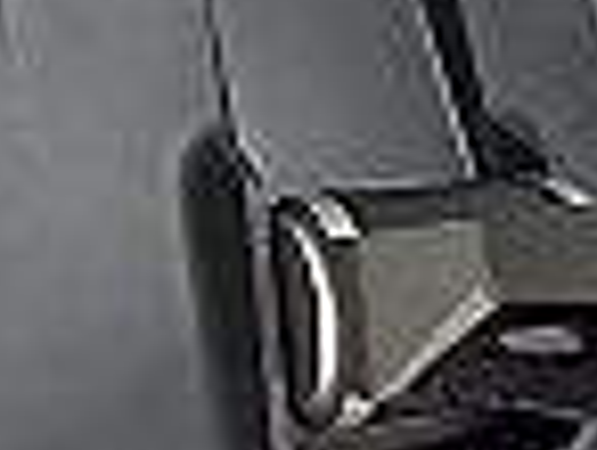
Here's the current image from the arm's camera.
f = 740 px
**distance camera the spot at <592, 159>
Answer in inches.**
21 inches

**Please compare the spot at <323, 421> and the spot at <249, 69> and say which is nearer to the camera.**
the spot at <323, 421>

**Find the distance between the spot at <347, 396> and the camera. Answer in inches.**
14 inches

